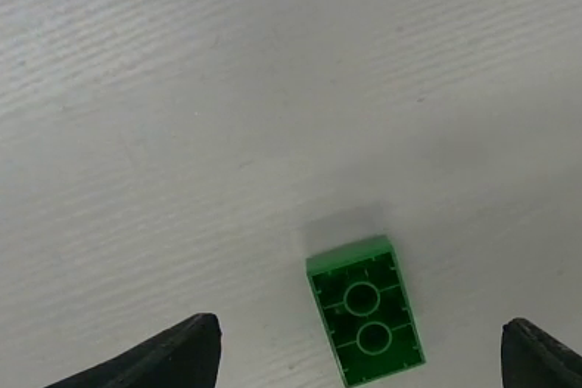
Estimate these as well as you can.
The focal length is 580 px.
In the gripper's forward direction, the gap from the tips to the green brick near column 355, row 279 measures four centimetres.
